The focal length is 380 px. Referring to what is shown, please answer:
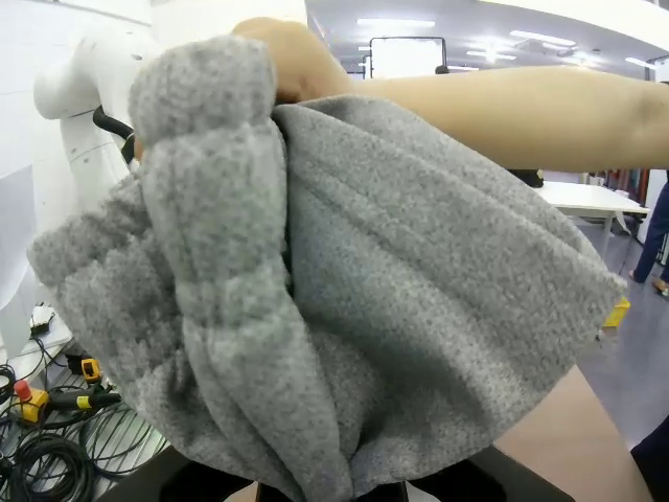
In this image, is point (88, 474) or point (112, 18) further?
point (112, 18)

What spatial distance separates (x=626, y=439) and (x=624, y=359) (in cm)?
72.3

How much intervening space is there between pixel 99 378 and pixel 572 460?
3.191 feet

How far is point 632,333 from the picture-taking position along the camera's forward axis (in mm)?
1993

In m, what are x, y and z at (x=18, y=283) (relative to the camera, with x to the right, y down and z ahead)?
(-0.737, 0.058, 0.655)

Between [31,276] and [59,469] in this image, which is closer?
[59,469]

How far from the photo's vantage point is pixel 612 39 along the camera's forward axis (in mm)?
3363

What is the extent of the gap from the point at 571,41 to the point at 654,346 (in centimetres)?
447.2

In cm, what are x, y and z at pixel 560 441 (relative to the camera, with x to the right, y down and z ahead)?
(31.9, 25.8, 42.1)

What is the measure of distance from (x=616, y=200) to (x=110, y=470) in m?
2.515

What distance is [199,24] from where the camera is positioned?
3.671m

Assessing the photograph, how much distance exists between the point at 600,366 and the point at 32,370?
256.6 centimetres

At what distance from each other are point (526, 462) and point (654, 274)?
3.597 metres

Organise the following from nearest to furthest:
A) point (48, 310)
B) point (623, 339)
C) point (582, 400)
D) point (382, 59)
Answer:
point (582, 400), point (48, 310), point (623, 339), point (382, 59)

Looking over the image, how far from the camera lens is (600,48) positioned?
392.0 cm

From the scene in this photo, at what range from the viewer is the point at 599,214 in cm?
164.5

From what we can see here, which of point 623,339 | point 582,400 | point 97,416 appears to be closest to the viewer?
point 582,400

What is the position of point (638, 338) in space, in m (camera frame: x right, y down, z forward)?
(2.059, 0.539, 1.930)

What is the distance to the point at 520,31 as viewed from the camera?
413.9cm

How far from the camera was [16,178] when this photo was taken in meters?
0.743

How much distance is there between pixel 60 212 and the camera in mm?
2691

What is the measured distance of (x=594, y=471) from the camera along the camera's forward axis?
357 millimetres
